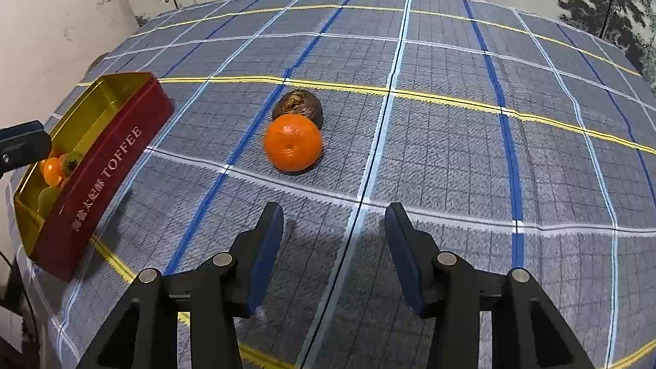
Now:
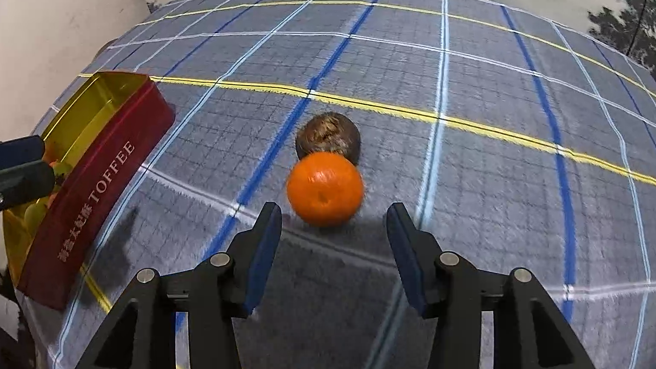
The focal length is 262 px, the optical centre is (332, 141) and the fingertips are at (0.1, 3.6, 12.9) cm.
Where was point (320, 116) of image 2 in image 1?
[290, 93]
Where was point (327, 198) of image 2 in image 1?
[293, 145]
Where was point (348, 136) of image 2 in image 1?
[311, 105]
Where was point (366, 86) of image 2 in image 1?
[331, 72]
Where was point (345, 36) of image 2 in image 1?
[316, 35]
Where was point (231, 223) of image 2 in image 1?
[222, 178]
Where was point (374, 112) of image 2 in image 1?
[336, 90]
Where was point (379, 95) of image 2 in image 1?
[341, 78]
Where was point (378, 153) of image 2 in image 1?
[338, 119]
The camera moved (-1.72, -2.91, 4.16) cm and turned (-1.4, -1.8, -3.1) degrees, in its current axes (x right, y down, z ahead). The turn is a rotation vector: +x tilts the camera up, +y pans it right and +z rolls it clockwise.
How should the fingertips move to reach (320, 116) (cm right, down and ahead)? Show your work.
In image 1: (290, 93)
Lens distortion: too large to triangulate
Depth by eye ≈ 15.8 cm
Right of the camera = (x - centre x) × depth / focal length = (320 - 332) × 15.8 / 262 = -0.7 cm
Down from the camera = (y - centre y) × depth / focal length = (116 - 141) × 15.8 / 262 = -1.5 cm
From the fingertips = (right, down, depth) - fingertips = (-0.7, -1.5, 15.8) - (0.1, 3.6, 12.9) = (-0.8, -5.1, 2.9) cm
Is that point where the fingertips would close? no
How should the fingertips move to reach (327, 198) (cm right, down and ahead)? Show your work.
In image 1: (293, 145)
Lens distortion: small
Corrected for the turn = (293, 145) rotated by (1.4, 1.8, 3.1) degrees = (301, 137)
Disparity in y = 137 - 198 = -61 px
Pixels from centre = 137 - 141 = -4 px
Depth = (focal length × move down - pixels from centre × move ahead) / disparity = (262 × (-2.91) - (-4) × 4.16) / (-61) = (-762.42 - (-16.64)) / (-61) = -745.78 / (-61) = 12.2 cm
Right of the camera = (x - centre x) × depth / focal length = (327 - 332) × 12.2 / 262 = -0.2 cm
Down from the camera = (y - centre y) × depth / focal length = (198 - 141) × 12.2 / 262 = 2.7 cm
From the fingertips = (right, down, depth) - fingertips = (-0.2, 2.7, 12.2) - (0.1, 3.6, 12.9) = (-0.3, -0.9, -0.7) cm
Is that point where the fingertips would close? maybe
